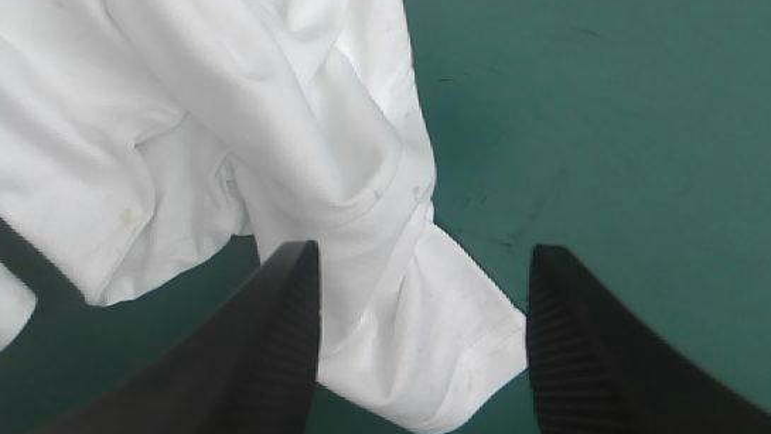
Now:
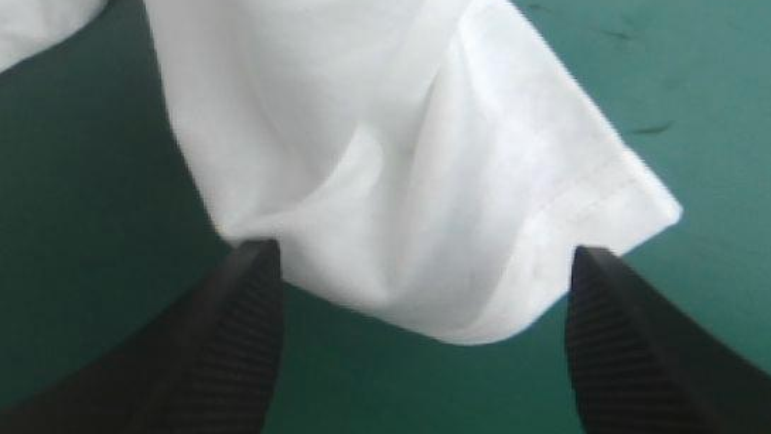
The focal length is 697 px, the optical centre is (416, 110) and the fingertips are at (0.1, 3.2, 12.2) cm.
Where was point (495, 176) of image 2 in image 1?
[441, 328]
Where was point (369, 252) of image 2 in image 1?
[374, 375]
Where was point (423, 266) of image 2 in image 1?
[403, 382]
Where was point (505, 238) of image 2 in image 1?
[449, 365]
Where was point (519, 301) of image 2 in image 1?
[460, 404]
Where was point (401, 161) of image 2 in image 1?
[388, 324]
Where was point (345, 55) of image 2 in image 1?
[359, 277]
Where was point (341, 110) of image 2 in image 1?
[357, 301]
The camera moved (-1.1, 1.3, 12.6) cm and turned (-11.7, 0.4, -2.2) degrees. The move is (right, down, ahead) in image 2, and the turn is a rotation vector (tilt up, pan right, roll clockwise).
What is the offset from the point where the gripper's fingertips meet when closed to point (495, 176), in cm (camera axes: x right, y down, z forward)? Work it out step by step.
Match in image 1: (441, 328)
Lens distortion: small
Corrected for the turn = (441, 328) rotated by (11.7, -0.4, 2.2) degrees = (430, 180)
Disparity in x = 430 - 495 = -65 px
Pixels from centre = 430 - 416 = 14 px
Depth = (focal length * move right - pixels from centre * move ahead) / disparity = (697 * (-1.1) - 14 * 12.6) / (-65) = (-766.7 - 176.4) / (-65) = -943.1 / (-65) = 14.5 cm
Right of the camera = (x - centre x) * depth / focal length = (495 - 416) * 14.5 / 697 = 1.6 cm
Down from the camera = (y - centre y) * depth / focal length = (176 - 110) * 14.5 / 697 = 1.4 cm
From the fingertips = (right, down, depth) - fingertips = (1.6, 1.4, 14.5) - (0.1, 3.2, 12.2) = (1.5, -1.8, 2.3) cm
Would closing now pinch that exact spot? no
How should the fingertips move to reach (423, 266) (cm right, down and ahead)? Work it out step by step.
Match in image 1: (403, 382)
Lens distortion: small
Corrected for the turn = (403, 382) rotated by (11.7, -0.4, 2.2) degrees = (392, 227)
Disparity in y = 227 - 266 = -39 px
Pixels from centre = 227 - 110 = 117 px
Depth = (focal length * move down - pixels from centre * move ahead) / disparity = (697 * 1.3 - 117 * 12.6) / (-39) = (906.1 - 1474.2) / (-39) = -568.1 / (-39) = 14.6 cm
Right of the camera = (x - centre x) * depth / focal length = (423 - 416) * 14.6 / 697 = 0.1 cm
Down from the camera = (y - centre y) * depth / focal length = (266 - 110) * 14.6 / 697 = 3.3 cm
From the fingertips = (right, down, depth) - fingertips = (0.1, 3.3, 14.6) - (0.1, 3.2, 12.2) = (0.0, 0.1, 2.4) cm
Would closing now pinch that exact spot? no
